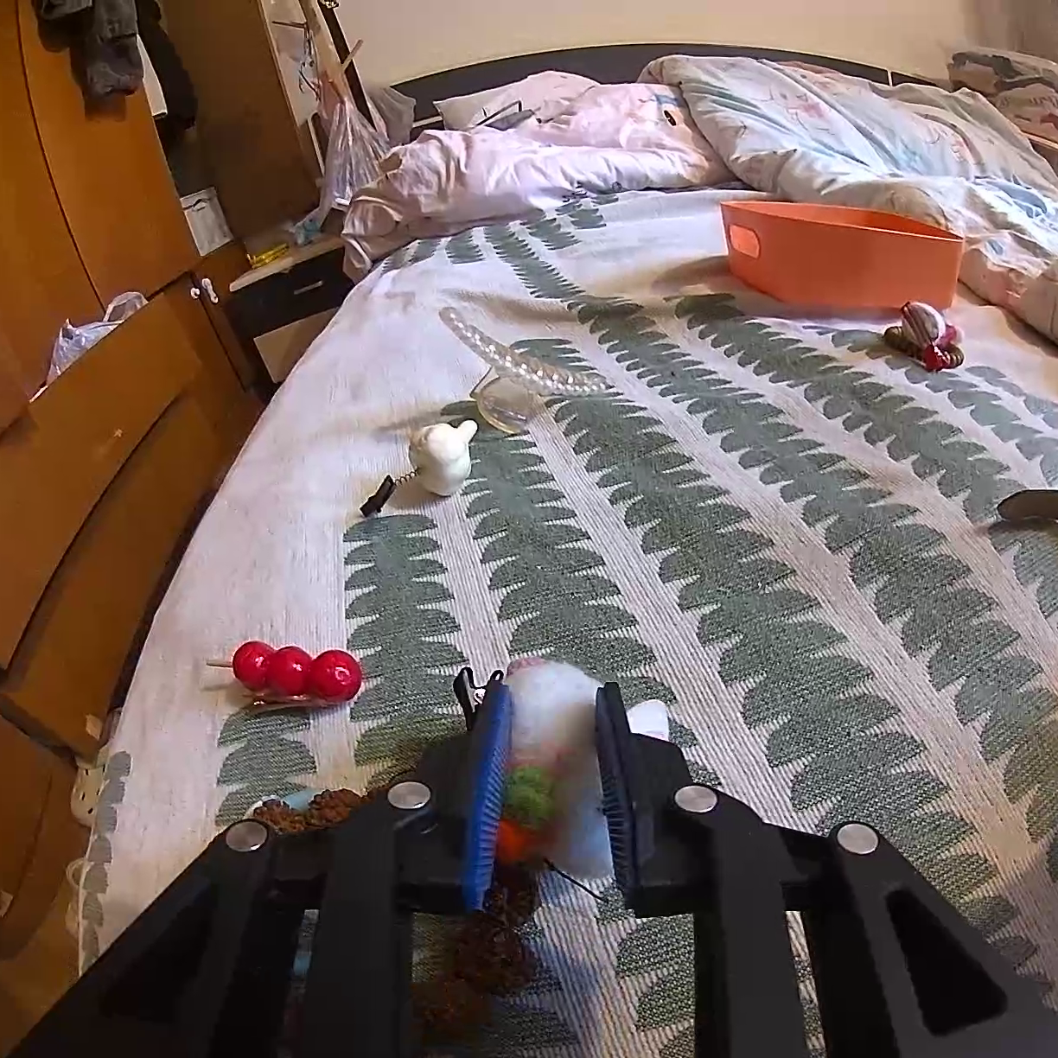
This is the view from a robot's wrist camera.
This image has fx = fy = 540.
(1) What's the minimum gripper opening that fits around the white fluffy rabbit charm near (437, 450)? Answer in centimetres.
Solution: 2.9
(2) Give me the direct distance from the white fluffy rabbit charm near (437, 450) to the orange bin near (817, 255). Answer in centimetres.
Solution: 29.0
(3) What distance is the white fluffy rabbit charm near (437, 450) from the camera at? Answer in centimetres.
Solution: 24.2
